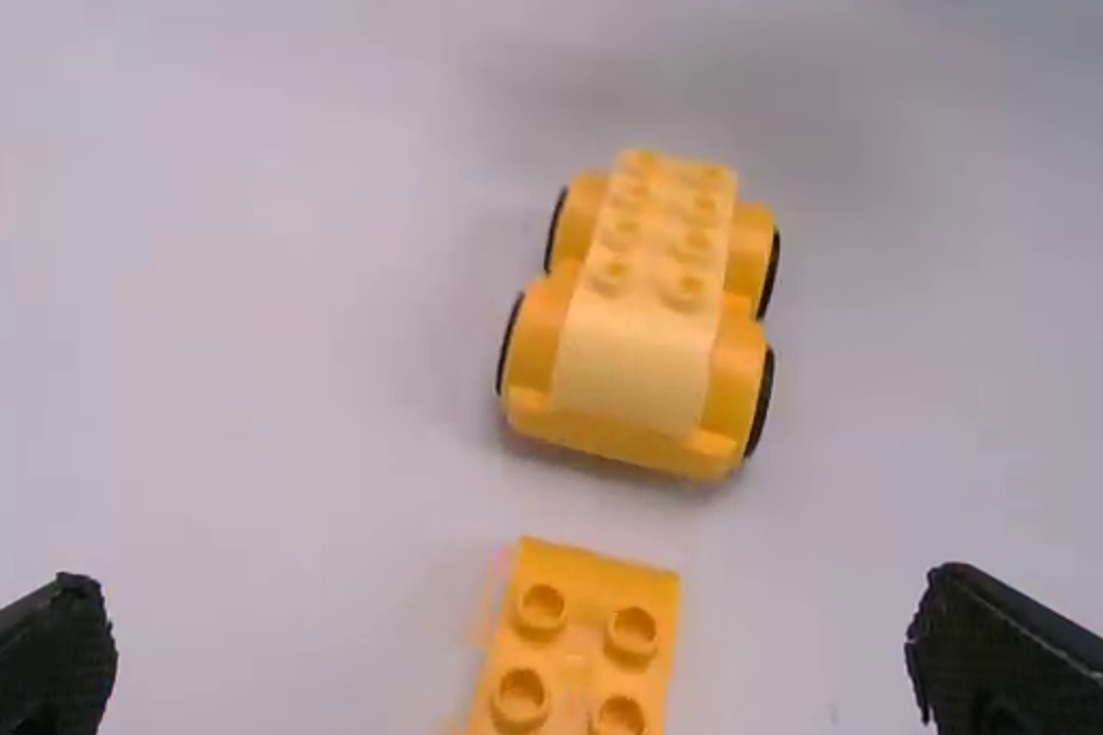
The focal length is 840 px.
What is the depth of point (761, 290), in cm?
21.5
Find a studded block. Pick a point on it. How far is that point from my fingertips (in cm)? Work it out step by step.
Where the fingertips would meet: at (515, 616), depth ≈ 9.5 cm
Studded block: at (568, 693), depth ≈ 13.8 cm
Forward = object depth - fingertip depth = 13.8 - 9.5 = 4.3 cm
Right of the fingertips ≈ 0.9 cm
Down from the fingertips ≈ 2.8 cm
Straight-line distance = √(forward² + right² + down²) = √(4.3² + 0.9² + 2.8²) = 5.2 cm
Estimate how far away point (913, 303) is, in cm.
25.0
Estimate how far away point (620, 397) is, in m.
0.178
